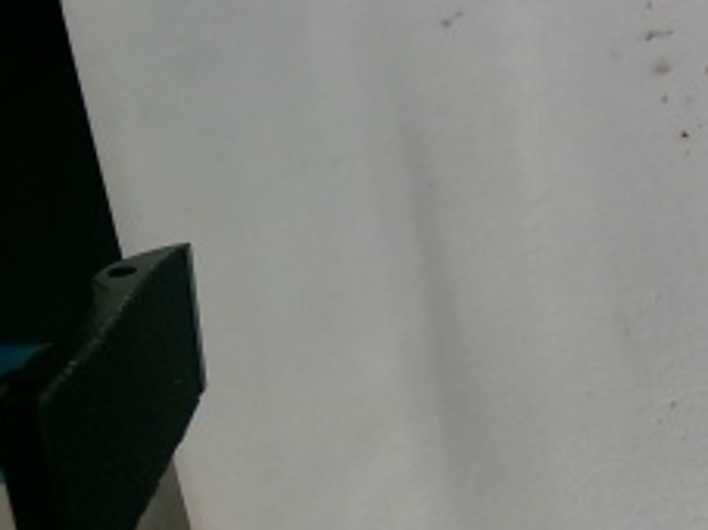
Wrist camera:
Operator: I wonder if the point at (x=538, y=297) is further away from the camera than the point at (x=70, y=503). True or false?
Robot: true
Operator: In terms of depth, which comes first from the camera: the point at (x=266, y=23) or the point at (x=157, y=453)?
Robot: the point at (x=157, y=453)
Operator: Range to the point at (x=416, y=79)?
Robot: 0.214m
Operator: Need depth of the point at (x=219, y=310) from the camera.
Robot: 0.230m
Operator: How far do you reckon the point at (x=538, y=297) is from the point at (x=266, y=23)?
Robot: 0.125m
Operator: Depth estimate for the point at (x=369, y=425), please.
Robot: 0.229m
